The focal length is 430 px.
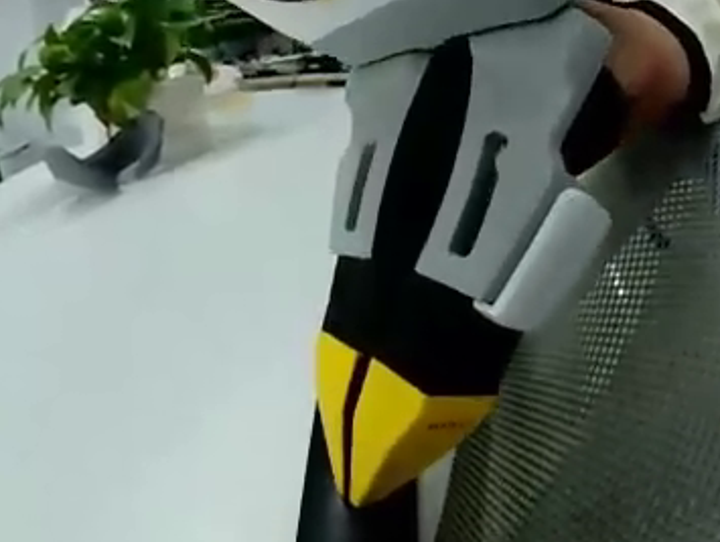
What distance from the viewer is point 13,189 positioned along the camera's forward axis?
2.157 ft

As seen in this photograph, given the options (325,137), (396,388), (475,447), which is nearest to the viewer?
(396,388)

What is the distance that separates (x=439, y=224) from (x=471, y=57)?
0.134ft

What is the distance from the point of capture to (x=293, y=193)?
40.7 centimetres

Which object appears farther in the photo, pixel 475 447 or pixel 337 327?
pixel 475 447

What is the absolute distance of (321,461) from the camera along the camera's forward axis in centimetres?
11.6

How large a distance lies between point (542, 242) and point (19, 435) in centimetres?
23.6

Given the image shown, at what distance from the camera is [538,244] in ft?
0.24

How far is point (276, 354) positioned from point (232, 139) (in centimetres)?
56.8

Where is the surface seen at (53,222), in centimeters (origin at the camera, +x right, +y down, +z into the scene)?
(-36.6, -7.7, 42.0)

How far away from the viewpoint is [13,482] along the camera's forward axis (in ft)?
0.42

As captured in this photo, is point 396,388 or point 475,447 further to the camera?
point 475,447

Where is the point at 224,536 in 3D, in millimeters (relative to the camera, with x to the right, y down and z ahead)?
(-48, 89, 121)

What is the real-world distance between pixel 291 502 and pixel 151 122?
566 millimetres

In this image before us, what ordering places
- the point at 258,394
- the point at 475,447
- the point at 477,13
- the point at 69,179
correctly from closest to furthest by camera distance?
the point at 477,13 → the point at 475,447 → the point at 258,394 → the point at 69,179

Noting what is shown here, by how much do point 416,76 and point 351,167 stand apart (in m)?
0.04

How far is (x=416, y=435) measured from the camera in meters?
0.09

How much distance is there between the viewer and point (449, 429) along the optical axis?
0.10m

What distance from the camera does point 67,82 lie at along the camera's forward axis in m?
0.47

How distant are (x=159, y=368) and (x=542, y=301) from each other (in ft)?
0.61

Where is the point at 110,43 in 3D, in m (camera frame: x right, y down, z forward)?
(-0.339, -0.337, 0.465)

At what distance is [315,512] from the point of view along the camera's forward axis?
0.344 feet

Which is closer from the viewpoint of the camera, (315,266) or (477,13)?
(477,13)
